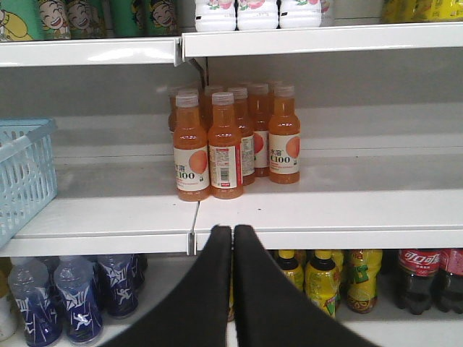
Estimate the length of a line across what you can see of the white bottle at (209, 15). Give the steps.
Physical span ~ 6.0 cm
Endpoints: (195, 15), (235, 15)
Span in pixels = 235 - 195 = 40 px
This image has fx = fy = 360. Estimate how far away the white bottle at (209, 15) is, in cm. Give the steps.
Distance = focal length * physical span / span in pixels = 360 * 6.0 / 40 = 54.0 cm
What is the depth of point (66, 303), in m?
0.70
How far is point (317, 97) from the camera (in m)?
0.84
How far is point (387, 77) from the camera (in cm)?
81.7
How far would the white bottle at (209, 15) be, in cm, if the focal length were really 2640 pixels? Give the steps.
Distance = focal length * physical span / span in pixels = 2640 * 6.0 / 40 = 396.0 cm
